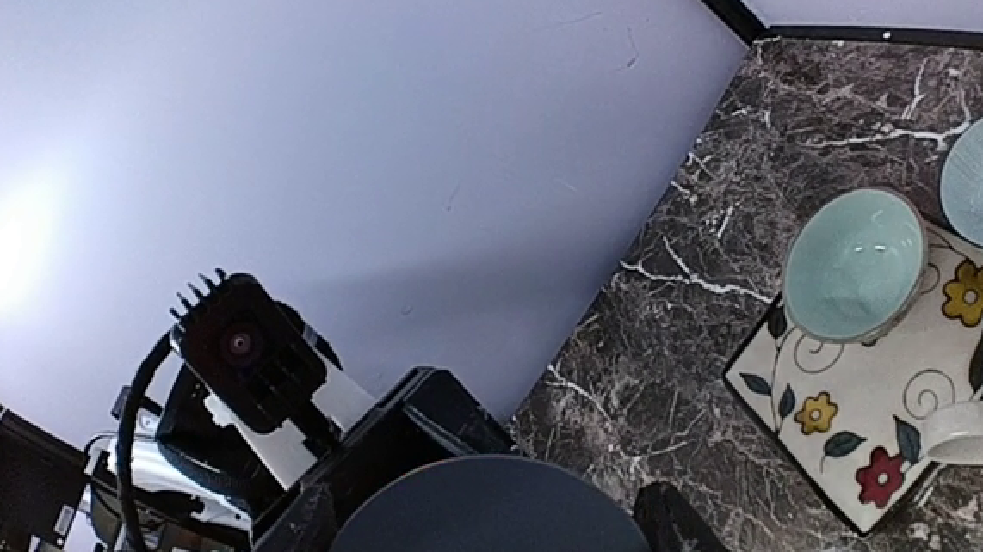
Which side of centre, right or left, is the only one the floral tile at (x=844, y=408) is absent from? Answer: Left
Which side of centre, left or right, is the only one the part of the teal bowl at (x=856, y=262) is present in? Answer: Right
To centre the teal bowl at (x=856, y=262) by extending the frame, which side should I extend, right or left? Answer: Right
